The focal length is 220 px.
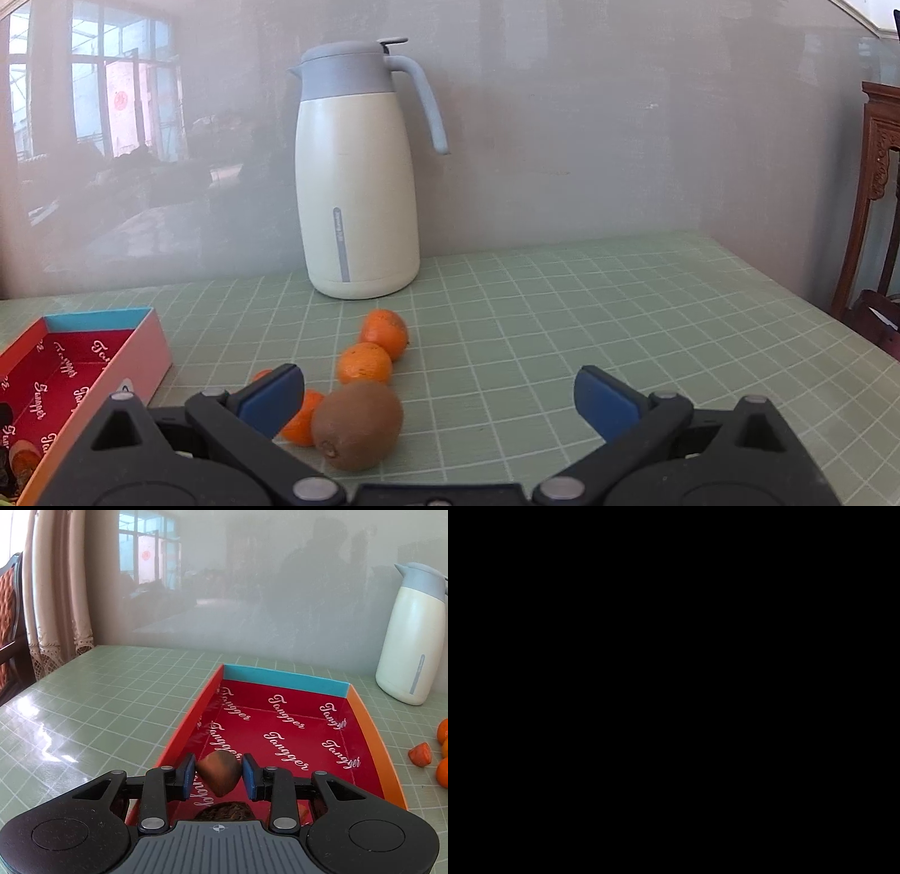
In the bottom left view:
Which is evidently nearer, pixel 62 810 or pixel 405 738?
pixel 62 810

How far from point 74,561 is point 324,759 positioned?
68.4 centimetres

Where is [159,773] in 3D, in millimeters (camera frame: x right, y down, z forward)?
(-29, 36, 92)

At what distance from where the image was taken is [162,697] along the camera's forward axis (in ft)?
1.018

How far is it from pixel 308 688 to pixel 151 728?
0.635 feet

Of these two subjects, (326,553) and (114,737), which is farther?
(326,553)

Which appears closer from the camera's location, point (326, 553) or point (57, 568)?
point (326, 553)

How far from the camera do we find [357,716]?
0.694ft

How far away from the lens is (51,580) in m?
0.410

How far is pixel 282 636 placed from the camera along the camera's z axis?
0.468 meters

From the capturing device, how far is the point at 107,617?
0.553 metres

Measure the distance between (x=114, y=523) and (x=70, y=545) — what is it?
13.1cm

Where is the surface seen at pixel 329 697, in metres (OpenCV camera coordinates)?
(0.132, 0.005, 0.260)

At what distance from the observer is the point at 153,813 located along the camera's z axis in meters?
0.063

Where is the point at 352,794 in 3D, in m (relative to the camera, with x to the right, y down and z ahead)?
(0.052, 0.040, 0.073)

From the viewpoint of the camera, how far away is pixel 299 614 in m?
0.438

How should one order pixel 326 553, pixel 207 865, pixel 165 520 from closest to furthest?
pixel 207 865
pixel 326 553
pixel 165 520

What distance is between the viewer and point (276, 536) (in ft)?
1.227

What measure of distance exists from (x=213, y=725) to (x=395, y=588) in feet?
1.553

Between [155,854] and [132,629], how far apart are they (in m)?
0.592

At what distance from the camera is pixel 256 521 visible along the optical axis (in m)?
0.369

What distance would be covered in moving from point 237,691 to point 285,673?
66 millimetres

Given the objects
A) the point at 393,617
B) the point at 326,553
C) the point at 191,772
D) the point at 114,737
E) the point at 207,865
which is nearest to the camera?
the point at 207,865
